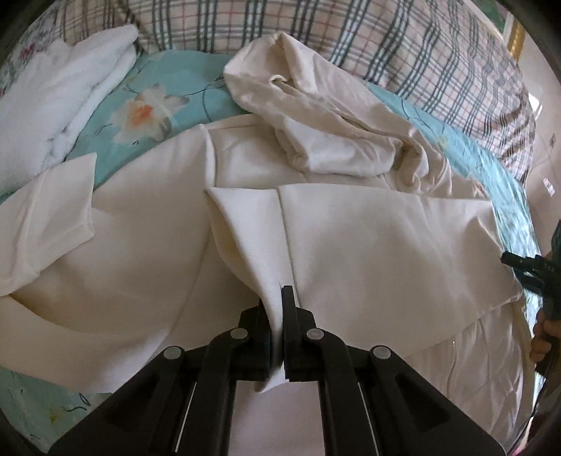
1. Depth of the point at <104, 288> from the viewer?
about 109mm
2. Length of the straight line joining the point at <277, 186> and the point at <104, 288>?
about 147mm
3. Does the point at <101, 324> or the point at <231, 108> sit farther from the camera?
the point at <231, 108>
